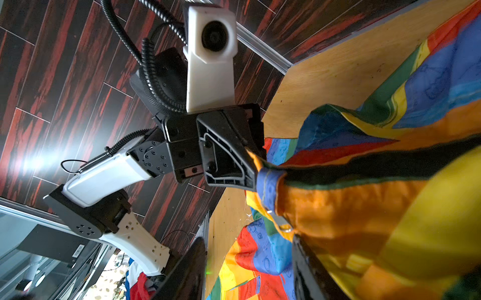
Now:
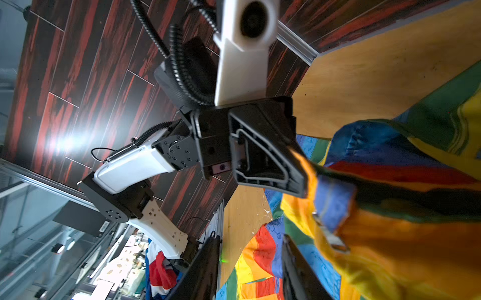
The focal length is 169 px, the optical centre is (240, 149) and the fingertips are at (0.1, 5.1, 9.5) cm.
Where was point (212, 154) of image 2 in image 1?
[182, 158]
